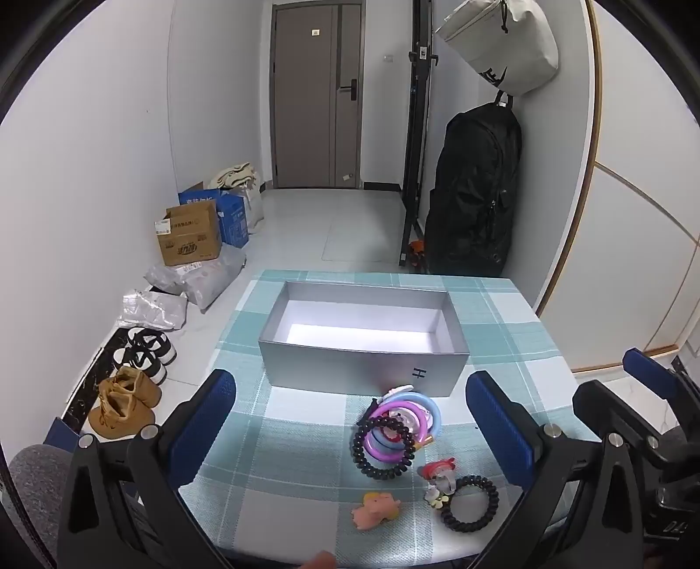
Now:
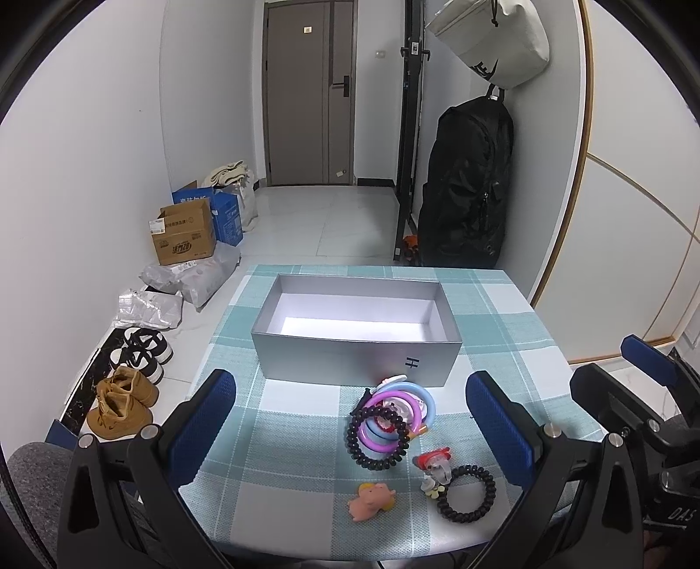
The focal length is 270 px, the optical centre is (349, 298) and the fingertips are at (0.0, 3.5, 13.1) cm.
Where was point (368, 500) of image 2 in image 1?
[373, 509]
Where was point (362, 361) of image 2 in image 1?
[369, 371]
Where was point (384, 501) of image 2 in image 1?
[388, 511]
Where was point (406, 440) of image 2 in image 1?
[412, 451]
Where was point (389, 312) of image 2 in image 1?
[396, 320]
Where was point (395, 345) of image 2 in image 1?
[403, 356]
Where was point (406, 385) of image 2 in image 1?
[412, 395]
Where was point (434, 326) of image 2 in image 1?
[440, 336]
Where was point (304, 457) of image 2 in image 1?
[309, 465]
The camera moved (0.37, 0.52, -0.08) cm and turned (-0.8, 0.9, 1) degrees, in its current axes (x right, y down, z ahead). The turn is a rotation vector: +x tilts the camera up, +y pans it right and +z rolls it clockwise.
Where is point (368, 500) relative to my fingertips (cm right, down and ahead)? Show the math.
Match in image 1: (373, 509)
Lens distortion: too large to triangulate
Depth: about 14.5 cm
Right of the camera: about 1.3 cm
Down from the camera: about 13.6 cm
From the fingertips = (right, down, depth) - fingertips = (1.3, 13.6, 14.5) - (0.0, 3.5, 13.1) = (1.3, 10.1, 1.4) cm
If I closed now, would that point be between the fingertips? no
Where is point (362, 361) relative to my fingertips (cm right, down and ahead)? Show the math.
Match in image 1: (369, 371)
Lens distortion: small
Without the rotation = (369, 371) rotated by (0.8, -0.9, -1) degrees = (366, 367)
Disparity in y = 367 - 361 = 6 px, too small to triangulate
Depth: about 22.5 cm
Right of the camera: about 1.1 cm
Down from the camera: about 5.4 cm
From the fingertips = (right, down, depth) - fingertips = (1.1, 5.4, 22.5) - (0.0, 3.5, 13.1) = (1.1, 1.9, 9.4) cm
If I closed now, would that point be between the fingertips? no
